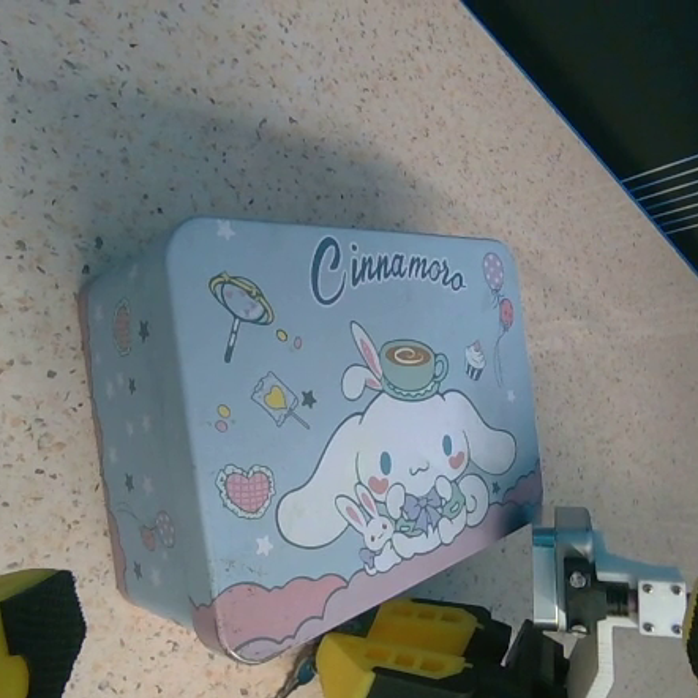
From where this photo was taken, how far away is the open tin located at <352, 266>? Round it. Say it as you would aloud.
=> Not found.
